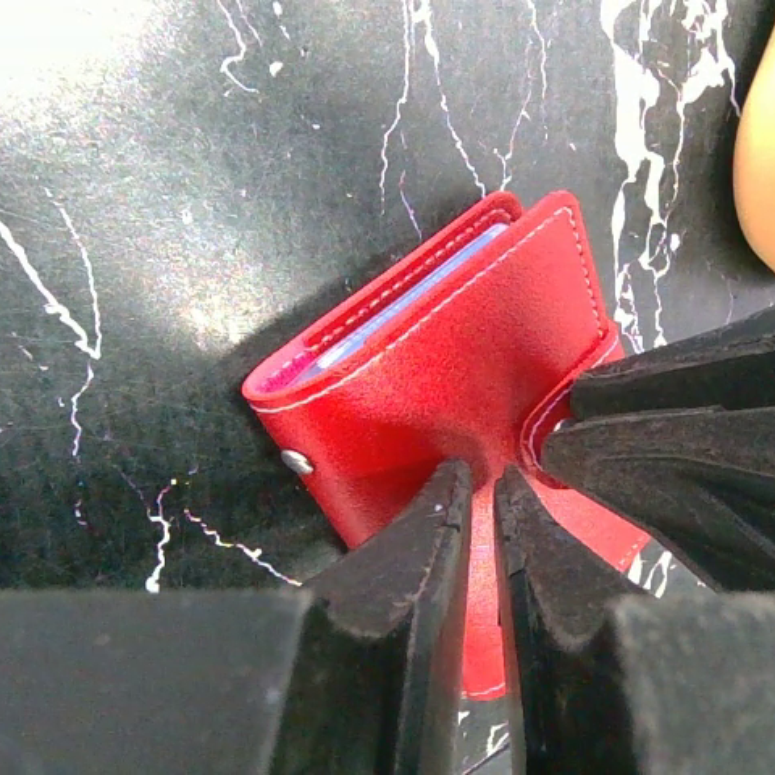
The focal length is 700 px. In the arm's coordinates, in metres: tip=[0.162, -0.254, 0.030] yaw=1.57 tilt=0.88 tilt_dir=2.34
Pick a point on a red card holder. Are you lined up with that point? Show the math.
Red card holder: at (452, 383)
Where the gripper would land if lowered vertically: (430, 453)
Offset right in the picture ≈ -0.006 m, after correcting for the viewing angle (in raw pixels, the point is right of the landing spot)
Offset up in the picture ≈ 0.022 m
Picture right, in the arm's axes = (cos(yaw), sin(yaw)) = (cos(1.57), sin(1.57)) = (0.001, 1.000)
Picture up, in the arm's axes = (-sin(yaw), cos(yaw)) = (-1.000, 0.001)
Move = offset right × picture right + offset up × picture up = -0.006 × (0.001, 1.000) + 0.022 × (-1.000, 0.001) = (-0.022, -0.006) m
Target = tip + move = (0.162, -0.254) + (-0.022, -0.006) = (0.140, -0.260) m
Length of the move = √((-0.022)² + (-0.006)²) = 0.023 m
Lined up (within 0.02 m)? 0.023 ≥ 0.02, so no
